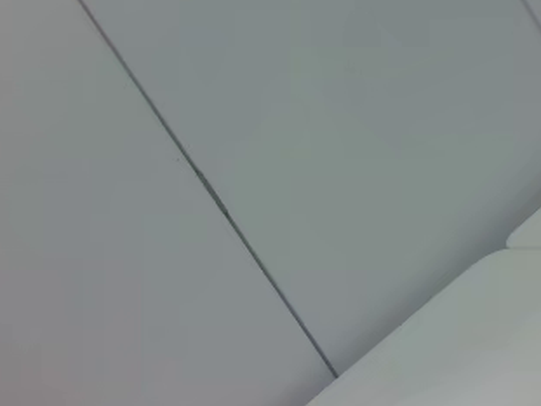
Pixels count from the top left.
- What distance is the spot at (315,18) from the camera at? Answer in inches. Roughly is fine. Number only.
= 39
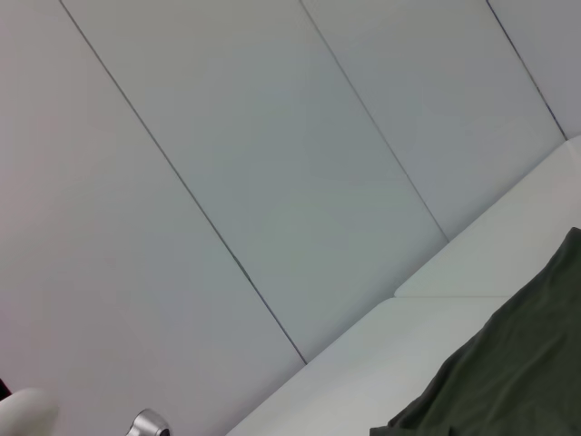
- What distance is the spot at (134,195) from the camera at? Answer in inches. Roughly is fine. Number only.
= 36
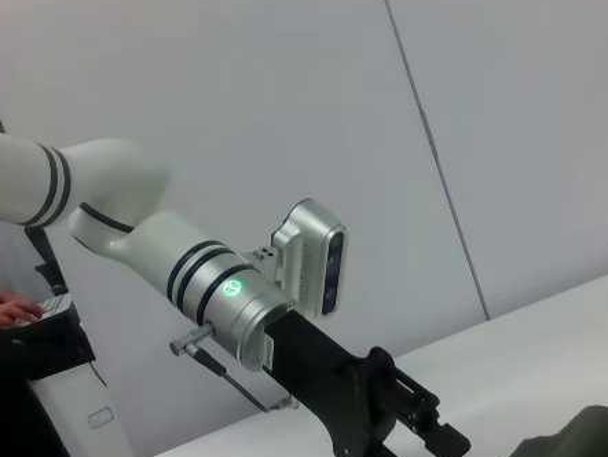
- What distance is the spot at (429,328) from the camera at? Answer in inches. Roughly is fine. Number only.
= 35
